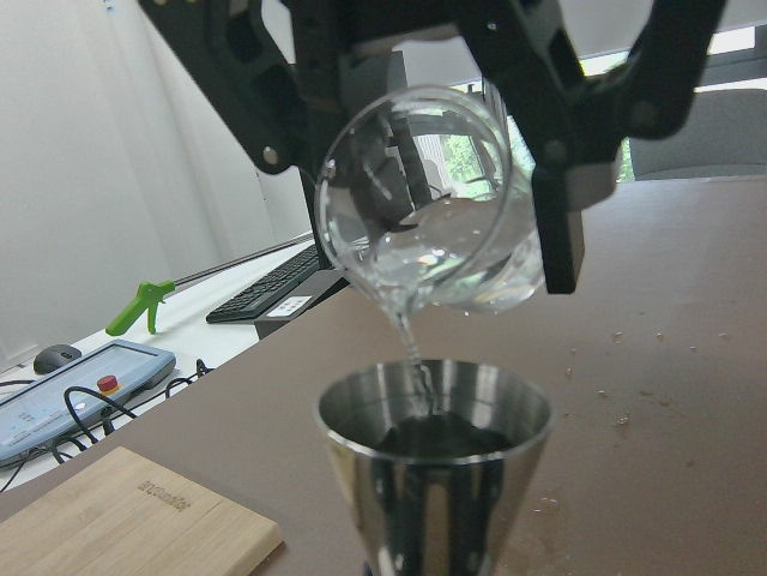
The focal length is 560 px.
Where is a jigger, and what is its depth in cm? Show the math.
Pixel: (433, 516)
Edge pixels: (334, 468), (533, 468)
Apparent size = 533 - 334 = 199 px
Physical size ~ 4.2 cm
Distance from the camera = focal length * physical size / apparent size = 560 * 4.2 / 199 = 11.8 cm
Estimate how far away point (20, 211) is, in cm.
225.3
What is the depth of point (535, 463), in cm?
11.9
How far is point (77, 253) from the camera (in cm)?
244.1
